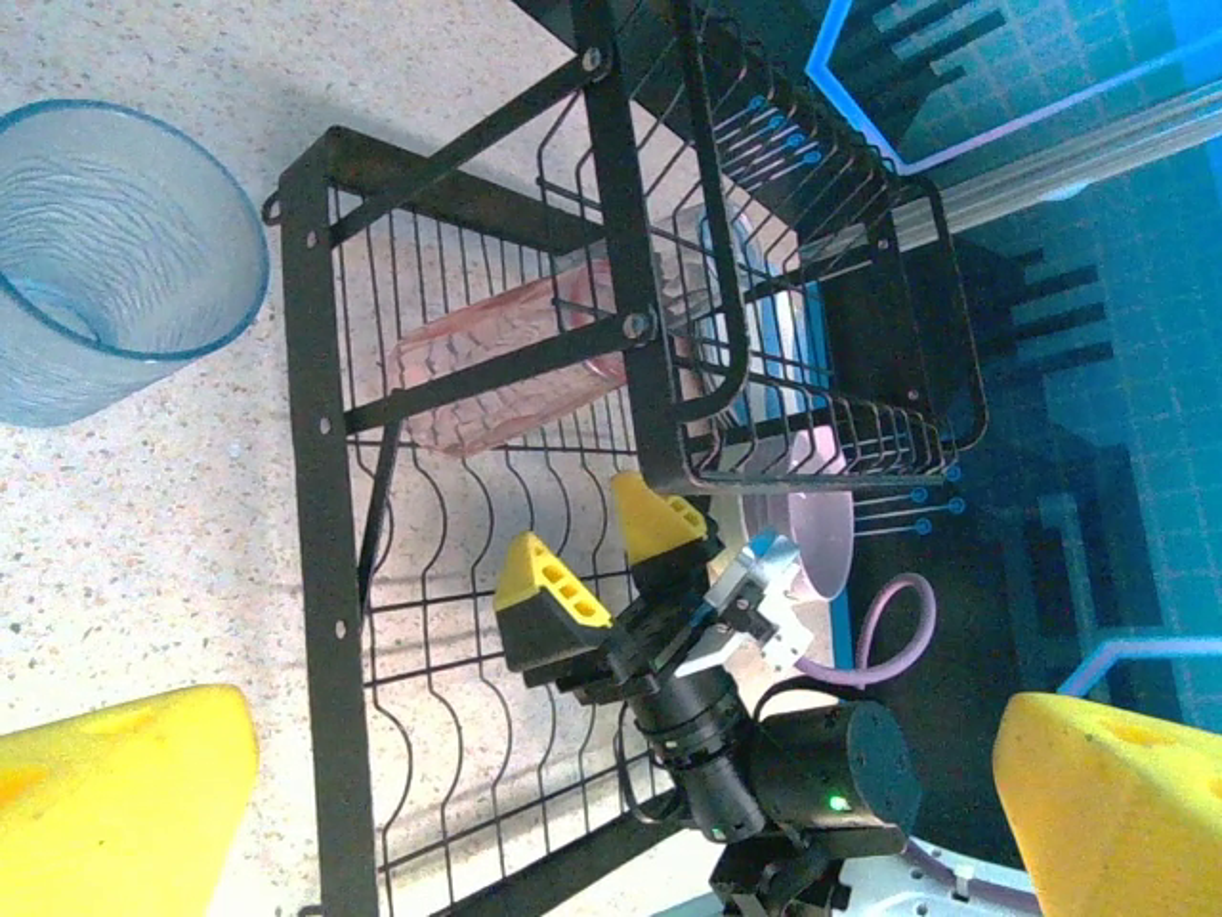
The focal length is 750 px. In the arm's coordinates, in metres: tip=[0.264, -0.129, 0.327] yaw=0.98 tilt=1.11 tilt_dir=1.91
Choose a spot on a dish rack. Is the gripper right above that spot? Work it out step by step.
Dish rack: at (468, 797)
Where the gripper would land: (7, 709)
Offset right in the image: about 0.231 m
Offset up in the image: about -0.048 m
Image right, in the arm's axes = (cos(yaw), sin(yaw)) = (cos(0.98), sin(0.98)) = (0.557, 0.830)
Image up, in the arm's axes = (-sin(yaw), cos(yaw)) = (-0.830, 0.557)
Move = offset right * image right + offset up * image up = 0.231 * (0.557, 0.830) + (-0.048) * (-0.830, 0.557) = (0.169, 0.165) m
Target = tip + move = (0.264, -0.129) + (0.169, 0.165) = (0.433, 0.036) m
Length of the move = sqrt(0.169^2 + 0.165^2) = 0.236 m
Lined up (within 0.02 m)? 0.236 >= 0.02, so no
